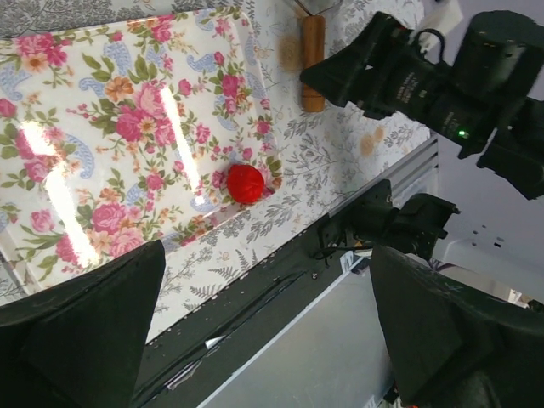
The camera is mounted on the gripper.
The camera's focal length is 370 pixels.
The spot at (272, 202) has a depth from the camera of 48.3 centimetres.
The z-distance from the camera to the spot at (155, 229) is 37.1 centimetres.
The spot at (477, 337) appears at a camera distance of 7.2 centimetres.
